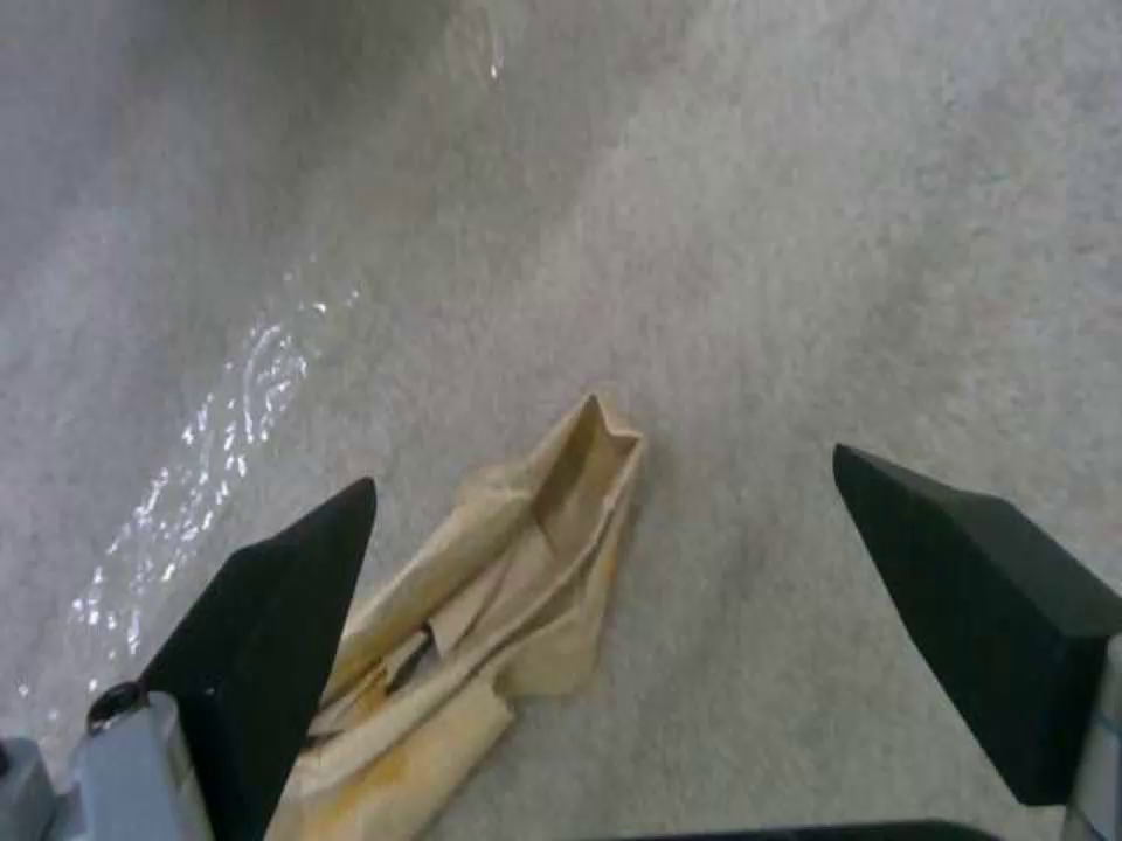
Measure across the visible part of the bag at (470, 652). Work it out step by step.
Real size: about 6.3 cm
Edges: (392, 580), (521, 699)
Apparent size = sqrt((521 - 392)^2 + (699 - 580)^2) = 176 px
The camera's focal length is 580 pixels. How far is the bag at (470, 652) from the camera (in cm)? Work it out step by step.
Depth = focal length * real size / apparent size = 580 * 6.3 / 176 = 20.8 cm
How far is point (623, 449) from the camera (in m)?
0.221
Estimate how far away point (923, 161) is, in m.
0.261
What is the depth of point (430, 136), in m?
0.307
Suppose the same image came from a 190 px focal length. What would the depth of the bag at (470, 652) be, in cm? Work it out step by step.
Depth = focal length * real size / apparent size = 190 * 6.3 / 176 = 6.8 cm
